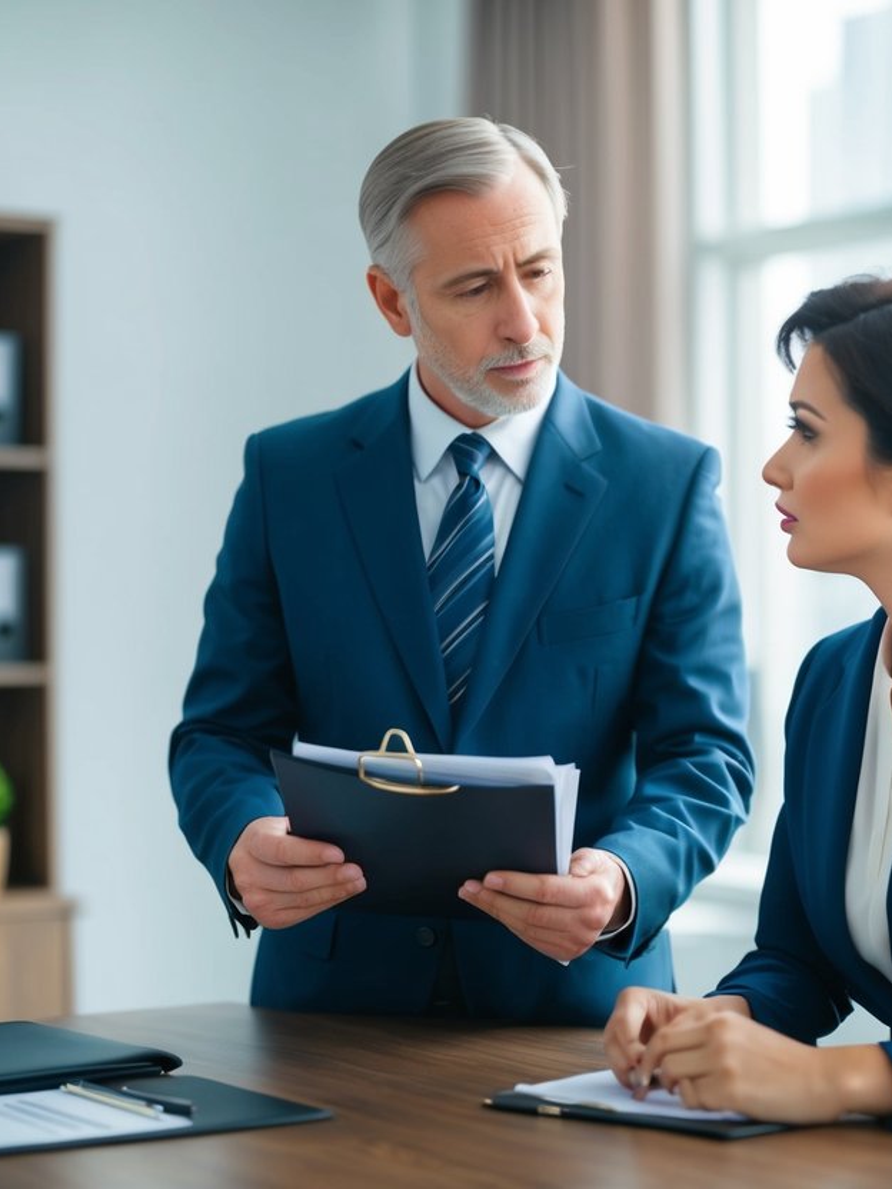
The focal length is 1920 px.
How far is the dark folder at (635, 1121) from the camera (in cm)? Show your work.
Edges: (484, 1100), (773, 1134)
Real span ≈ 22.9 cm
Span in pixels = √((773 - 484)² + (1134 - 1100)²) = 291 px
Distance from the camera = focal length · real span / span in pixels = 1920 · 22.9 / 291 = 151.1 cm
